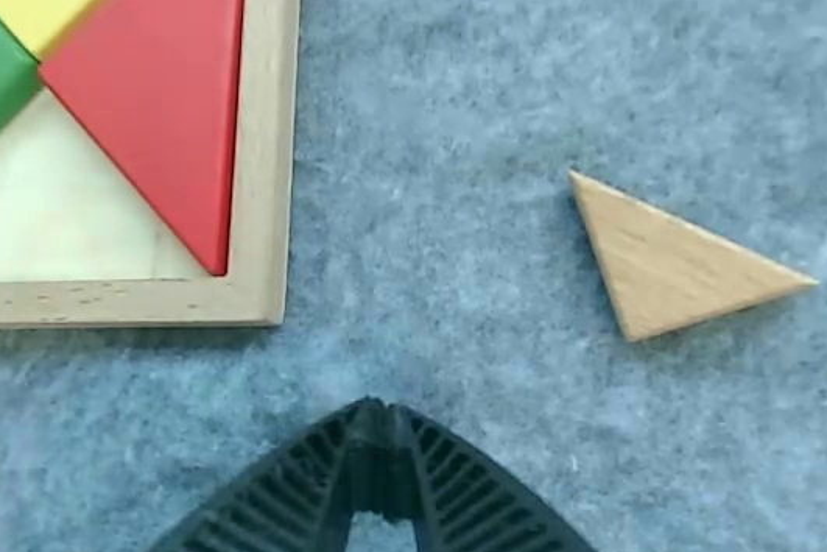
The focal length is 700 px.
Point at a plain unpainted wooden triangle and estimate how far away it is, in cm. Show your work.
Position in the image: (678, 261)
Edges: (643, 339), (694, 225)
Size in pixels = √((694 - 643)² + (339 - 225)²) = 125 px
Real size ≈ 2.2 cm
Distance = focal length · real size / size in pixels = 700 · 2.2 / 125 = 12.3 cm
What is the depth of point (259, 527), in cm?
9.5
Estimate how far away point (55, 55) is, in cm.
16.0
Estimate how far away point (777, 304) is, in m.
0.13
